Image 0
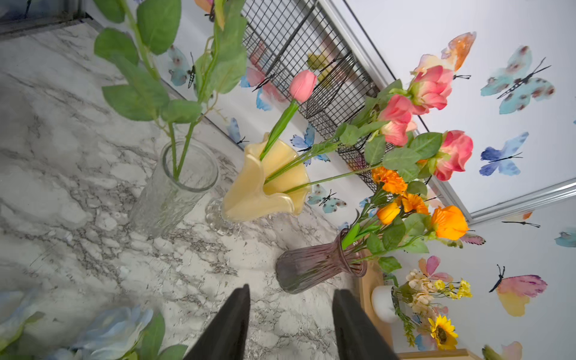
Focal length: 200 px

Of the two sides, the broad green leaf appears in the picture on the left.
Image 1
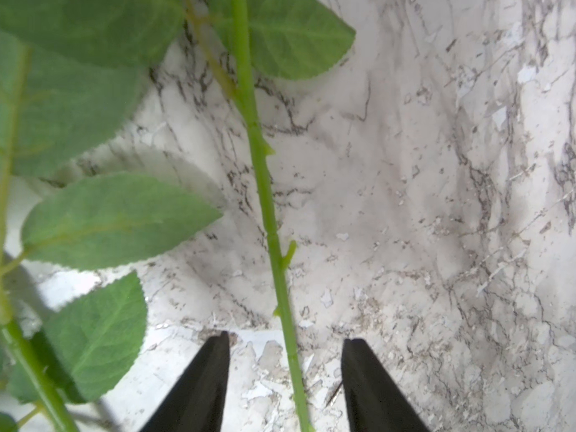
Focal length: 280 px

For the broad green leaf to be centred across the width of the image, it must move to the right.
